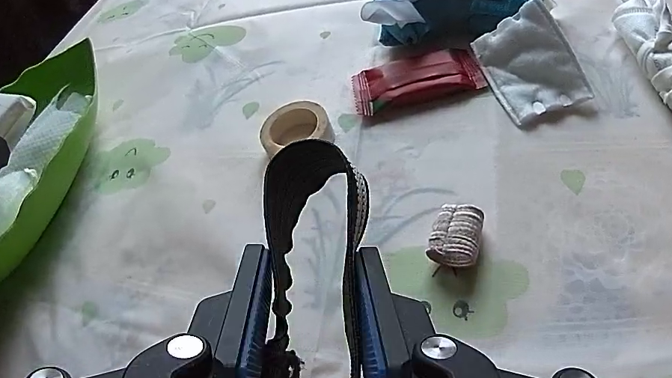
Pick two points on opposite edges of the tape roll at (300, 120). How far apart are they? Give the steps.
Actual size: about 3.6 cm
Edges: (260, 135), (327, 117)
Size in the image = sqrt((327 - 260)^2 + (135 - 117)^2) = 69 px
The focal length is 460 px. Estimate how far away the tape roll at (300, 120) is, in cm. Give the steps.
Distance from the camera = focal length * actual size / size in the image = 460 * 3.6 / 69 = 24.0 cm
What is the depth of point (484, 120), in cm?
21.3
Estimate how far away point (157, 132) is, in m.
0.288
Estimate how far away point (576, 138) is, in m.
0.188
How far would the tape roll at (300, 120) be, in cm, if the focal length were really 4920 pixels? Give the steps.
Distance from the camera = focal length * actual size / size in the image = 4920 * 3.6 / 69 = 256.7 cm
